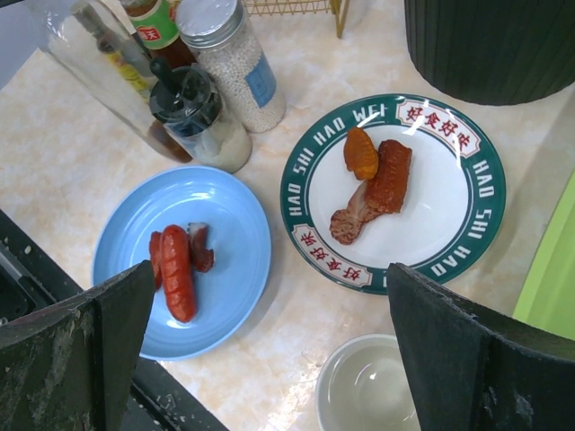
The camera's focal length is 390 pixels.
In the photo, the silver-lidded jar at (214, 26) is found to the left of the gripper.
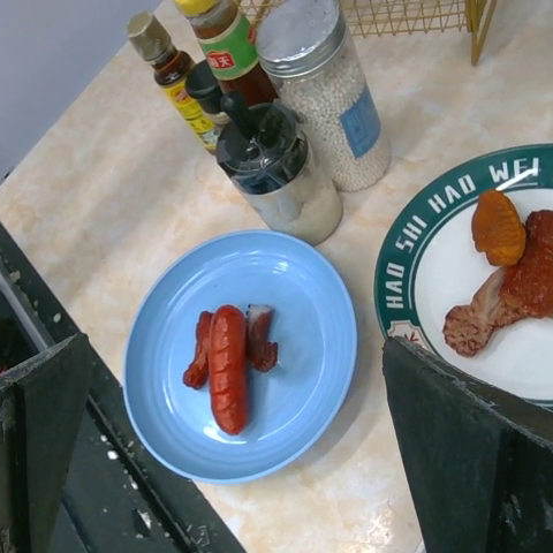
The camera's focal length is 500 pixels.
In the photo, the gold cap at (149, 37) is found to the left of the gripper.
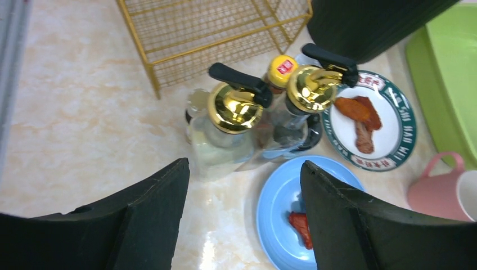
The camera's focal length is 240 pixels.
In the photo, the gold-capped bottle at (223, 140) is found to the left of the gripper.
